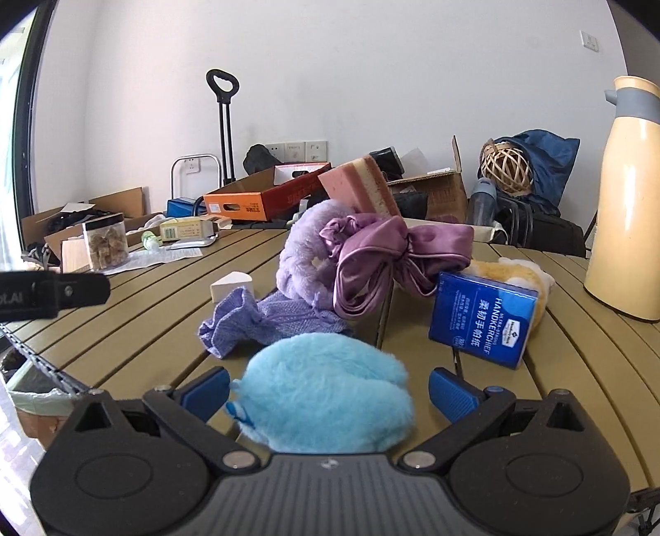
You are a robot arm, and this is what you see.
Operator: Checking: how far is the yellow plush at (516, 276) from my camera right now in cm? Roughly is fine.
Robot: 21 centimeters
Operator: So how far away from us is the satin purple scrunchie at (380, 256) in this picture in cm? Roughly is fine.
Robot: 20 centimeters
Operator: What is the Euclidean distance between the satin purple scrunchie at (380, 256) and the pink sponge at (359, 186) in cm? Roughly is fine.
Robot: 7 centimeters
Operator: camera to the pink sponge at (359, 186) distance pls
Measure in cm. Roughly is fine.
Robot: 24 centimeters
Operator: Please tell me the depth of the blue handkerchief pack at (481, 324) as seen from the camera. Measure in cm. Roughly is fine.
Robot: 19 centimeters
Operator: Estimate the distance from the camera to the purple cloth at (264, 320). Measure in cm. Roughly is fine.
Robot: 20 centimeters
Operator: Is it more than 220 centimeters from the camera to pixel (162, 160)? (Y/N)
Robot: N
